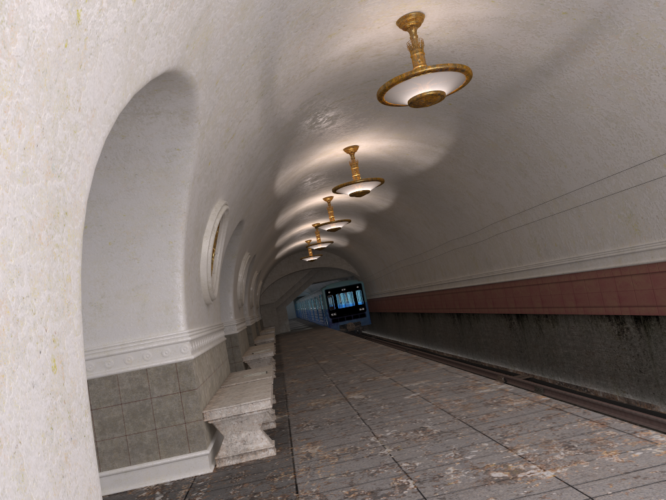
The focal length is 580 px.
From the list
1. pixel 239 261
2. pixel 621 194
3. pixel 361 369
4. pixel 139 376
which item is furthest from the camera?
pixel 239 261

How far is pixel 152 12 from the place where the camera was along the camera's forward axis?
108 inches

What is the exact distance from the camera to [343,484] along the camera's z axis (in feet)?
13.0

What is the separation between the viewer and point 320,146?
1006 centimetres

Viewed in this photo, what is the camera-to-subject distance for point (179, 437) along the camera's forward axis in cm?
496

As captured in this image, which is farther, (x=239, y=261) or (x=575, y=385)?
(x=239, y=261)

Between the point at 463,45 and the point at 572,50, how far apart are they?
3.99 feet

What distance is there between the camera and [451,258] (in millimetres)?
15084

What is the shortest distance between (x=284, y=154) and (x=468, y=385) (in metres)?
4.47

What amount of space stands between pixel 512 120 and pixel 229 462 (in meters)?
6.09

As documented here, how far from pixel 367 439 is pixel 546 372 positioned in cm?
718

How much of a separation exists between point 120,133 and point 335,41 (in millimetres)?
2636

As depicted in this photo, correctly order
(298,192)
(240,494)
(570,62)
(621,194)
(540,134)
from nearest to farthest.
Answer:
1. (240,494)
2. (570,62)
3. (621,194)
4. (540,134)
5. (298,192)

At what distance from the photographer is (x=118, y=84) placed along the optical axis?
2.64 metres

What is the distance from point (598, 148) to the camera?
7473 mm

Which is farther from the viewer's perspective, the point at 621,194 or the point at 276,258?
the point at 276,258

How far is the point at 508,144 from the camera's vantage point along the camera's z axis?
902cm

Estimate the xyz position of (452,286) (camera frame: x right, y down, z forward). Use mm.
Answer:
(3225, 993, 15584)

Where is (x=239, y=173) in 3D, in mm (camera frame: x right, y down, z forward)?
(-1162, -945, 7133)

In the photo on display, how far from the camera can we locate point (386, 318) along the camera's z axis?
86.5 feet

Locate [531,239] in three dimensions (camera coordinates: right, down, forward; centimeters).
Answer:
(358, -19, 1041)

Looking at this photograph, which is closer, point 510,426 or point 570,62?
point 510,426

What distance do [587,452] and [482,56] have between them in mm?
4943
